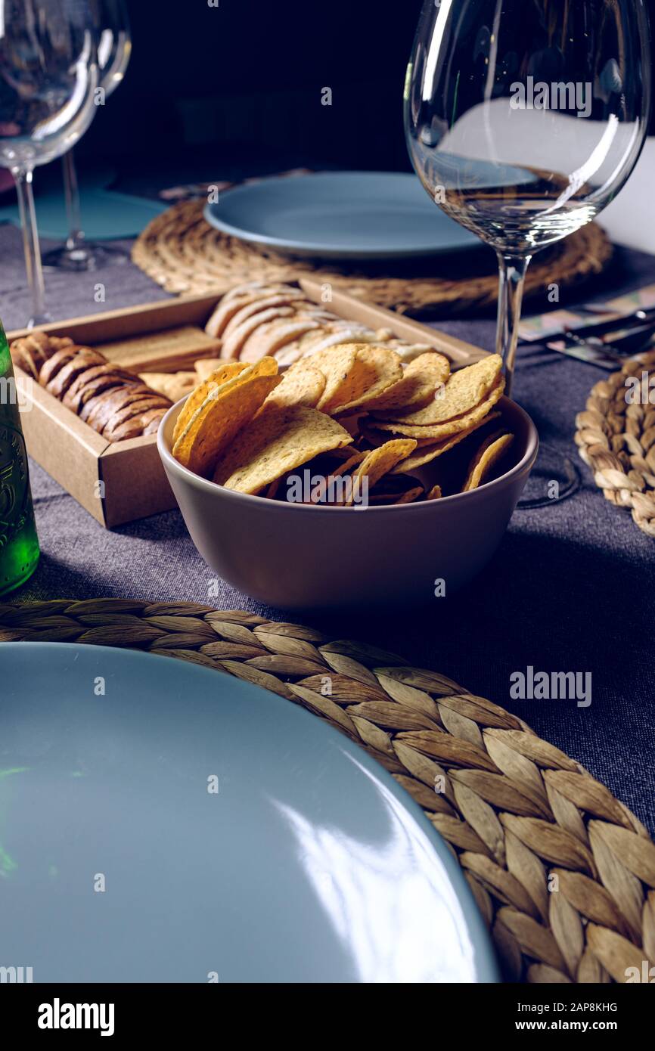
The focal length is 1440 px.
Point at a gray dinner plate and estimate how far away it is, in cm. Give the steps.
Location: (339, 215)
Edge pixels: (205, 209), (479, 241)
Apparent size = sqrt((479 - 205)^2 + (241 - 209)^2) = 276 px
Real size ≈ 22.1 cm
Depth = focal length * real size / apparent size = 1440 * 22.1 / 276 = 115.3 cm
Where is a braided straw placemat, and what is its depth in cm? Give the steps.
Location: (384, 280)
Edge pixels: (131, 255), (598, 272)
Apparent size = sqrt((598 - 131)^2 + (272 - 255)^2) = 467 px
Real size ≈ 34.6 cm
Depth = focal length * real size / apparent size = 1440 * 34.6 / 467 = 106.7 cm
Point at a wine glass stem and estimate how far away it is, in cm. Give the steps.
Location: (31, 244)
Edge pixels: (22, 168), (41, 323)
Apparent size = sqrt((41 - 22)^2 + (323 - 168)^2) = 156 px
Real size ≈ 10.5 cm
Depth = focal length * real size / apparent size = 1440 * 10.5 / 156 = 96.9 cm
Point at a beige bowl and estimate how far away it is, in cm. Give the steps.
Location: (349, 536)
Edge pixels: (194, 542), (504, 530)
Apparent size = sqrt((504 - 194)^2 + (542 - 530)^2) = 310 px
Real size ≈ 13.8 cm
Depth = focal length * real size / apparent size = 1440 * 13.8 / 310 = 64.1 cm
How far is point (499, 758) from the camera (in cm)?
59.3
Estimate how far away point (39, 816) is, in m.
0.570
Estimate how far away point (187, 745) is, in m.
0.583
